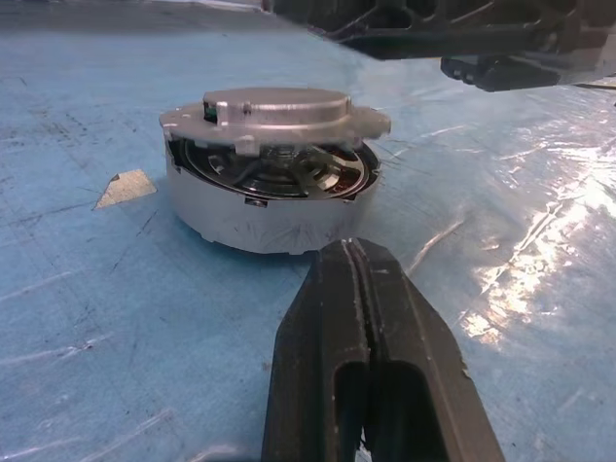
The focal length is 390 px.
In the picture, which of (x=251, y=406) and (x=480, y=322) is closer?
(x=251, y=406)

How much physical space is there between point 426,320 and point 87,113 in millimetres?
250

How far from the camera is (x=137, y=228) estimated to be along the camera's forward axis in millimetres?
159

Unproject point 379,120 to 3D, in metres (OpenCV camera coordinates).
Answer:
(0.027, -0.042, 0.145)

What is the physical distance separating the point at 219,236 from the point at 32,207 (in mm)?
85

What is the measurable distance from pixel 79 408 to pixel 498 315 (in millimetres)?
150

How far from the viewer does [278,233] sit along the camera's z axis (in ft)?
0.442

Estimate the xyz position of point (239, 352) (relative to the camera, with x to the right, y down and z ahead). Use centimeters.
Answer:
(-2.1, 3.8, 12.0)

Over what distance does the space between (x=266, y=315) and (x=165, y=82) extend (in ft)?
0.825

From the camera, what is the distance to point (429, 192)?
0.764ft

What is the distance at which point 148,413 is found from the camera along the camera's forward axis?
0.100 m

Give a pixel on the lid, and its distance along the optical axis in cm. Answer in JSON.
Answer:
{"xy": [275, 107], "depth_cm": 12.8}

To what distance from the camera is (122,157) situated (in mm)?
204

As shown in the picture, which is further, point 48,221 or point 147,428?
point 48,221

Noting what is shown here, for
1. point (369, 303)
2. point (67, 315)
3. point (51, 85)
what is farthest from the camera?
point (51, 85)

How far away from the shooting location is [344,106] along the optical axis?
0.145 m

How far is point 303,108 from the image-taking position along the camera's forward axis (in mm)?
131

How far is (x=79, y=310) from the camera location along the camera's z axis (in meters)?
0.121
